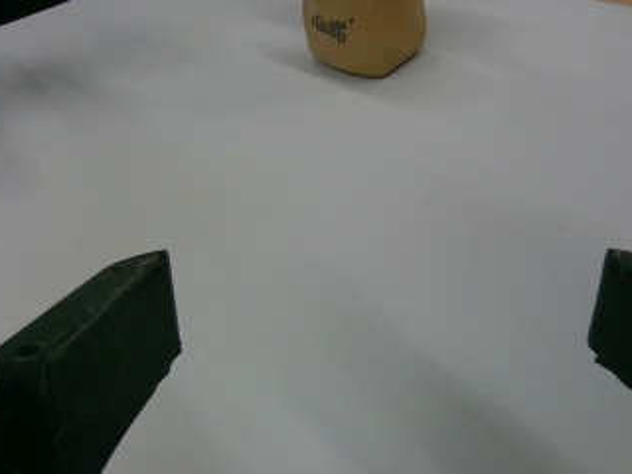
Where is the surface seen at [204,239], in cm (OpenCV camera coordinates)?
(-5.3, 0.1, 21.0)

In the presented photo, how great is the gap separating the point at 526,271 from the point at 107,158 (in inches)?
9.72

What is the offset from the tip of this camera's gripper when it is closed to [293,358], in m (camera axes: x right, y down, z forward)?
(-0.024, 0.037, 0.048)

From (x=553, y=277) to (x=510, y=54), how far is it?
0.602 ft

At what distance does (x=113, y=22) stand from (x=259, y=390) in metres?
0.441

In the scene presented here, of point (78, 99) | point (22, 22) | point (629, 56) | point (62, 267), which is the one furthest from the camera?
point (22, 22)

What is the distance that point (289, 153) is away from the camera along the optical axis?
9.65 inches

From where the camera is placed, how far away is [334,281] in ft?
0.589

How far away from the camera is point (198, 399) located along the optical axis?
156mm

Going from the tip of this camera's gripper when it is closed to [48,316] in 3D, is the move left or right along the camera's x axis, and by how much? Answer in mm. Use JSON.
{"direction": "left", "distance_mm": 57}

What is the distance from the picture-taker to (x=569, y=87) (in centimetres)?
24.1

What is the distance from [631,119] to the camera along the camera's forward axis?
0.213 metres

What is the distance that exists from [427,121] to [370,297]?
12.3 centimetres

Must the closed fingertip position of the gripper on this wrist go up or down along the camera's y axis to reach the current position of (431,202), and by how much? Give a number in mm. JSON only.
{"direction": "up", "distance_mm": 25}

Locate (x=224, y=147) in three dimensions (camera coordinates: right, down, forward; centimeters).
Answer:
(-5.5, -5.4, 26.1)

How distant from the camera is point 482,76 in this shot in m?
0.265

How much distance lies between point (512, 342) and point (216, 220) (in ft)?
0.479

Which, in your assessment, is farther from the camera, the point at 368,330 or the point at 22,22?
the point at 22,22

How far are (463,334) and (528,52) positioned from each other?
0.718ft

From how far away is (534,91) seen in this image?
244mm

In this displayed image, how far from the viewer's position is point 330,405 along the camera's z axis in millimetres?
145

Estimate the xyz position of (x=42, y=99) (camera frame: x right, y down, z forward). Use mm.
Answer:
(-214, -108, 348)

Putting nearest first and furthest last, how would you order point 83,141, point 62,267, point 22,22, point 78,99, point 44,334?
point 44,334 < point 62,267 < point 83,141 < point 78,99 < point 22,22

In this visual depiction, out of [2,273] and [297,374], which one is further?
[2,273]

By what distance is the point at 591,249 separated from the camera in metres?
0.166

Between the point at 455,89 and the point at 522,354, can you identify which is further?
the point at 455,89

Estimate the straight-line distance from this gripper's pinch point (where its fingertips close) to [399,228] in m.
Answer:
0.085
